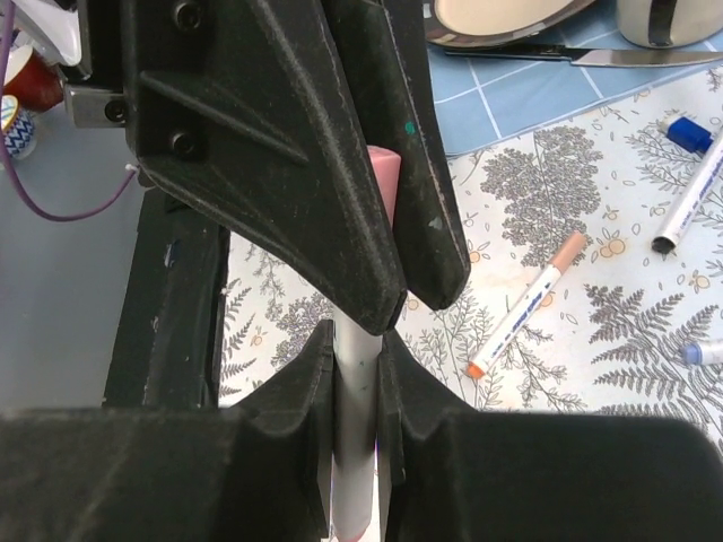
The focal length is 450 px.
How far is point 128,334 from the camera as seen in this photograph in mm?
452

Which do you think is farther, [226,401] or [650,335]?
[226,401]

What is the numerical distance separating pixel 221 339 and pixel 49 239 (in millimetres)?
383

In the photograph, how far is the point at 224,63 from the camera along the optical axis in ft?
0.330

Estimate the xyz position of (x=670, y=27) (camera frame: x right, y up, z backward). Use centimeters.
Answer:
(22.2, 17.9, -31.7)

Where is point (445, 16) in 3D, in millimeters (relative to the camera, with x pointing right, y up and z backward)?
(87, 270, -457)

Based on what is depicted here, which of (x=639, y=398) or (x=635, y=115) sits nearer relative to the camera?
(x=639, y=398)

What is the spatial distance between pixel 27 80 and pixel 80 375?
60.7cm

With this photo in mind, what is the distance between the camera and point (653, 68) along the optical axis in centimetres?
34.7

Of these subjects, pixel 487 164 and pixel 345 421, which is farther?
pixel 487 164

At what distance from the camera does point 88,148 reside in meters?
0.682

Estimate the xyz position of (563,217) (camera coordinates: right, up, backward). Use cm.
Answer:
(14.7, 4.3, -32.2)

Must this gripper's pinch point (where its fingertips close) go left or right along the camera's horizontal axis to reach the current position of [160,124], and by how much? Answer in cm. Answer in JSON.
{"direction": "left", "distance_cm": 4.9}

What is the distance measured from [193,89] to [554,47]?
38.7 cm

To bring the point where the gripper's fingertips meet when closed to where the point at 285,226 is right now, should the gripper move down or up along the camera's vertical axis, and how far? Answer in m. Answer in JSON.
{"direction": "up", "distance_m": 0.030}

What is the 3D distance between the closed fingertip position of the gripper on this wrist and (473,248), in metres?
0.213

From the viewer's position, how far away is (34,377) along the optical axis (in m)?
0.484

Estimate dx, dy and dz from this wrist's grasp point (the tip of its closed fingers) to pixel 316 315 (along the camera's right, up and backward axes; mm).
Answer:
(-36, -14, -220)

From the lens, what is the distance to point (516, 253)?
0.324 metres

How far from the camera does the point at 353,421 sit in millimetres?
111

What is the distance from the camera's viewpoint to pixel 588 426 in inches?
1.35

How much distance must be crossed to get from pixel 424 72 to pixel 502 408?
0.237 metres

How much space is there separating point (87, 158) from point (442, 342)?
63.2 cm

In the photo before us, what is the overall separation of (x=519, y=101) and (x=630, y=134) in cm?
9.7

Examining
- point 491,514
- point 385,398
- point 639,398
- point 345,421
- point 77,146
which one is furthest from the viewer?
point 77,146

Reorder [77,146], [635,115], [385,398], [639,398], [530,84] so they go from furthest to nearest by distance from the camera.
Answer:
1. [77,146]
2. [530,84]
3. [635,115]
4. [639,398]
5. [385,398]

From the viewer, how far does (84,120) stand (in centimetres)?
11.1
